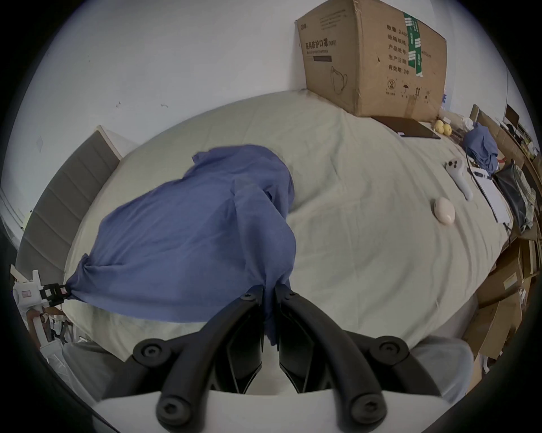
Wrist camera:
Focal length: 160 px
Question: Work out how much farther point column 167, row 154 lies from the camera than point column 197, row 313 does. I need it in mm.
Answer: 348 mm.

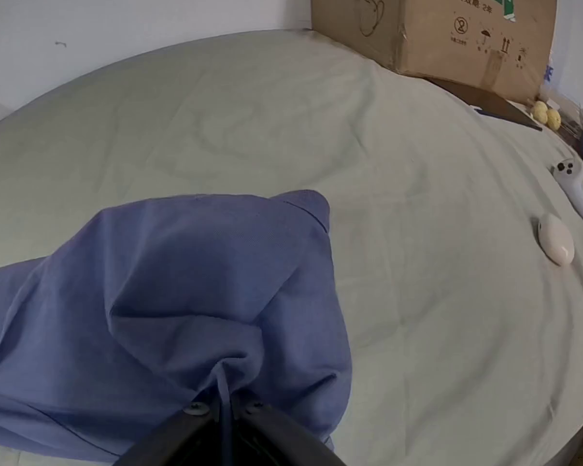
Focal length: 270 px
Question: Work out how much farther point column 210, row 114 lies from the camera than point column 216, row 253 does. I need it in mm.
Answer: 205 mm.

